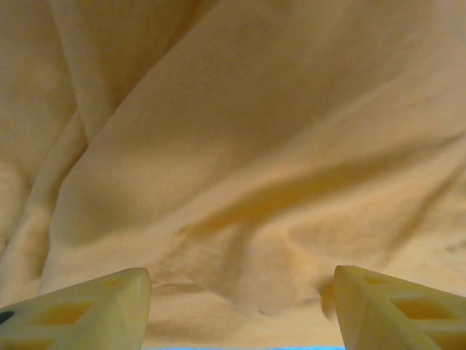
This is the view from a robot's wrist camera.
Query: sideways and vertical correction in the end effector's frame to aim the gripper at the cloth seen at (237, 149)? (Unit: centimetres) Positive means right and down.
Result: -0.1, -3.6
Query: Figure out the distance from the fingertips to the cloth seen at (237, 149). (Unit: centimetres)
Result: 4.6
